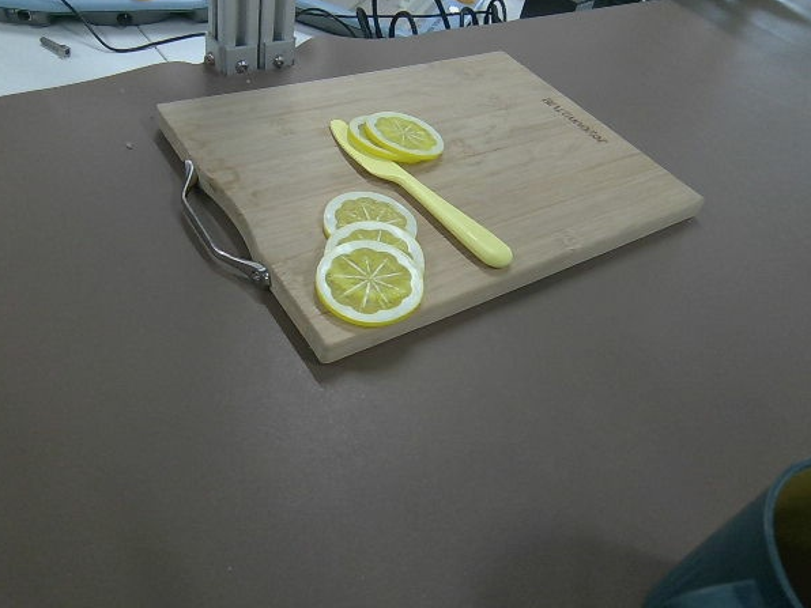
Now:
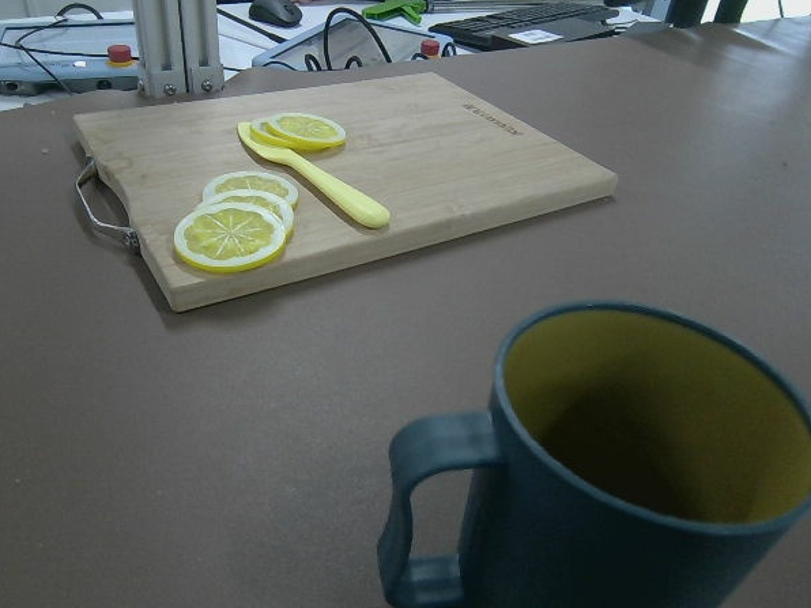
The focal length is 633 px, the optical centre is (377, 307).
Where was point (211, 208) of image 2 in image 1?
[344, 247]
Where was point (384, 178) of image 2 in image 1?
[490, 200]
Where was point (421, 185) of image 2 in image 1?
[527, 210]
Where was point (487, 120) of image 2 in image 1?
[571, 121]
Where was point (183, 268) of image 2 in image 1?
[331, 320]
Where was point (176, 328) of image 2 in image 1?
[327, 382]
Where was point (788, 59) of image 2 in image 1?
out of view
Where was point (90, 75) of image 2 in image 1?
[109, 7]
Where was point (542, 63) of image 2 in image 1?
[599, 35]
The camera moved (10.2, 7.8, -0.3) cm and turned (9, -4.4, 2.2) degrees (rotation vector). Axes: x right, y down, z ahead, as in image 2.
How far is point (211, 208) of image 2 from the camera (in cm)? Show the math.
Match in image 1: (344, 247)
Lens distortion: small
With the camera's turn undone = (344, 247) rotated by (-9, 4.4, -2.2) degrees = (392, 347)
Shift in x = 392 - 211 = 181 px
Pixels from centre = 392 - 377 = 15 px
Depth = (focal length × move right - pixels from centre × move ahead) / shift = (633 × 10.2 - 15 × (-0.3)) / 181 = (6456.6 - (-4.5)) / 181 = 6461.1 / 181 = 35.7 cm
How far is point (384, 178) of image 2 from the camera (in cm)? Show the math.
Match in image 1: (490, 200)
Lens distortion: small
With the camera's turn undone = (490, 200) rotated by (-9, 4.4, -2.2) degrees = (537, 294)
Shift in x = 537 - 384 = 153 px
Pixels from centre = 537 - 377 = 160 px
Depth = (focal length × move right - pixels from centre × move ahead) / shift = (633 × 10.2 - 160 × (-0.3)) / 153 = (6456.6 - (-48)) / 153 = 6504.6 / 153 = 42.5 cm
